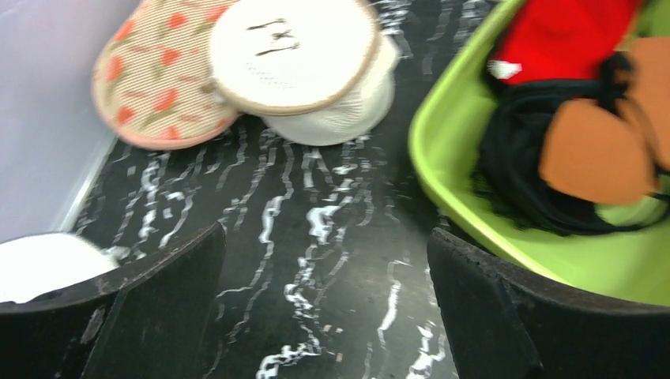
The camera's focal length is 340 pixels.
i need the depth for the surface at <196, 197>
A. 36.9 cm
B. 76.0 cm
A

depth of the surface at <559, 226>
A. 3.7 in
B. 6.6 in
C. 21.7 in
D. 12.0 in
D

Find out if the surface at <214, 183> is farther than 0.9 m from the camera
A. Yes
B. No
B

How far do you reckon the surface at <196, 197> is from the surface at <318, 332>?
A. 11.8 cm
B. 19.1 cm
B

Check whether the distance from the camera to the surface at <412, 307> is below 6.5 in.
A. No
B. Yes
A

